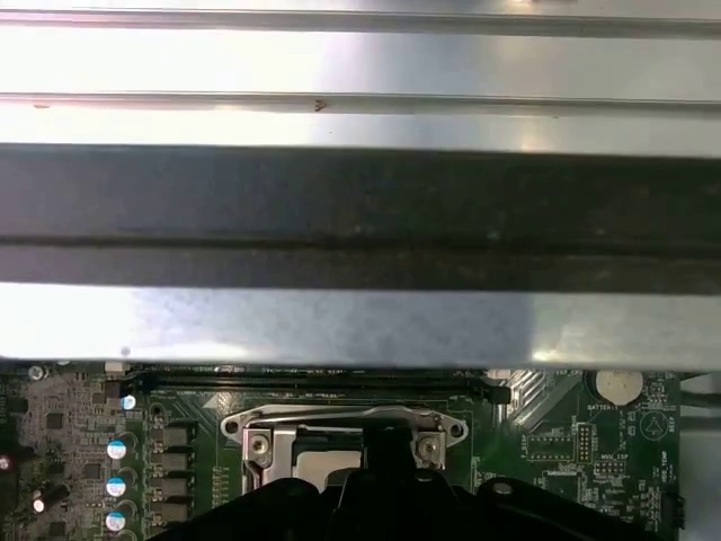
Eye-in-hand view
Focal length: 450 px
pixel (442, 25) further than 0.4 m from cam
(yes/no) no
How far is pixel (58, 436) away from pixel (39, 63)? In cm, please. Roughly 17.0 cm in a straight line.
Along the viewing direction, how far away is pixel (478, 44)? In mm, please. Around 209 mm.
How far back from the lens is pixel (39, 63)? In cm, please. About 20.7 cm from the camera.
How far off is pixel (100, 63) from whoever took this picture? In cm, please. Estimated at 20.8 cm.
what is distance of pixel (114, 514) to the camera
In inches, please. It's roughly 6.9 in from the lens.
